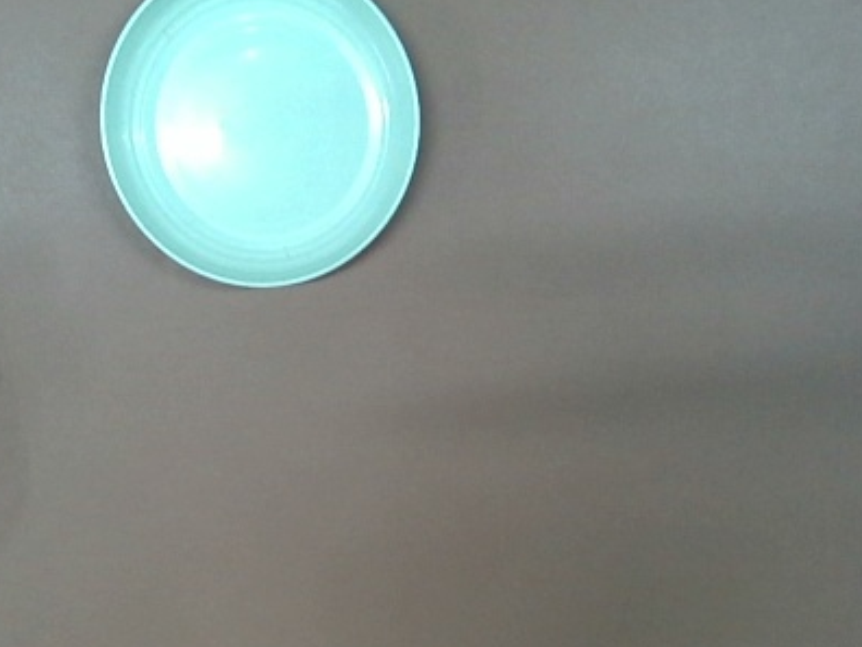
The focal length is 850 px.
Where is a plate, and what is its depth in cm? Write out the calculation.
Location: (262, 96)
Endpoints: (143, 2), (376, 234)
Apparent size = √((376 − 143)² + (234 − 2)²) = 329 px
Real size ≈ 20.0 cm
Depth = focal length × real size / apparent size = 850 × 20.0 / 329 = 51.7 cm
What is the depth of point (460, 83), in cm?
54.3
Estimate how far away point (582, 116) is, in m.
0.549
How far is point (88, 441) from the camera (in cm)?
60.0
